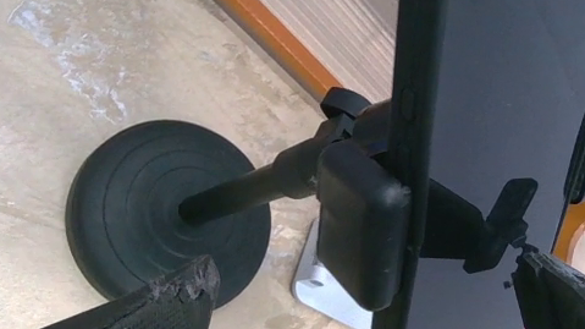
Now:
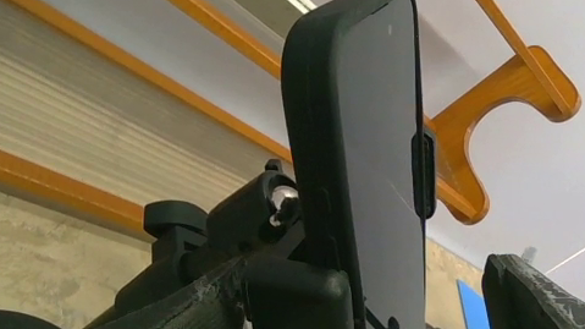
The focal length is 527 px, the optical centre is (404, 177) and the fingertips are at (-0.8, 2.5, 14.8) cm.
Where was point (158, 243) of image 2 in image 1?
[325, 123]
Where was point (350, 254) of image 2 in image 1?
[420, 172]
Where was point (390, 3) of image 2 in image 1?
out of view
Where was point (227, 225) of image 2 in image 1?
[370, 123]
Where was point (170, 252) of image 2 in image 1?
[328, 133]
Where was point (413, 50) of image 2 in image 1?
out of view
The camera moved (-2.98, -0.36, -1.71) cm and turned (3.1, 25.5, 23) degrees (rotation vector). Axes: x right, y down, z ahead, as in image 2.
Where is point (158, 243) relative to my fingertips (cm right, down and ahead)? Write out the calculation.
Match in image 1: (325, 123)
Lens distortion: small
Without the rotation = (325, 123) rotated by (-3.1, -25.5, -23) degrees = (43, 239)
Parallax in x = 43 - 158 = -115 px
Pixels from centre = 43 - 404 = -361 px
Depth = (focal length × move right - pixels from centre × move ahead) / parallax = (527 × (-2.98) - (-361) × (-1.71)) / (-115) = (-1570.46 - 617.31) / (-115) = -2187.77 / (-115) = 19.0 cm
Right of the camera = (x - centre x) × depth / focal length = (158 - 404) × 19.0 / 527 = -8.9 cm
Down from the camera = (y - centre y) × depth / focal length = (243 - 177) × 19.0 / 527 = 2.4 cm
Offset = (right, down, depth) - fingertips = (-8.9, 2.4, 19.0) - (-0.8, 2.5, 14.8) = (-8.1, -0.1, 4.2) cm
Between the fingers? no
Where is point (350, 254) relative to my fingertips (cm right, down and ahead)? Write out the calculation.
Match in image 1: (420, 172)
Lens distortion: small
Without the rotation = (420, 172) rotated by (-3.1, -25.5, -23) degrees = (181, 245)
Parallax in x = 181 - 350 = -169 px
Pixels from centre = 181 - 404 = -223 px
Depth = (focal length × move right - pixels from centre × move ahead) / parallax = (527 × (-2.98) - (-223) × (-1.71)) / (-169) = (-1570.46 - 381.33) / (-169) = -1951.79 / (-169) = 11.5 cm
Right of the camera = (x - centre x) × depth / focal length = (350 - 404) × 11.5 / 527 = -1.2 cm
Down from the camera = (y - centre y) × depth / focal length = (254 - 177) × 11.5 / 527 = 1.7 cm
Offset = (right, down, depth) - fingertips = (-1.2, 1.7, 11.5) - (-0.8, 2.5, 14.8) = (-0.4, -0.8, -3.3) cm
Between the fingers? no
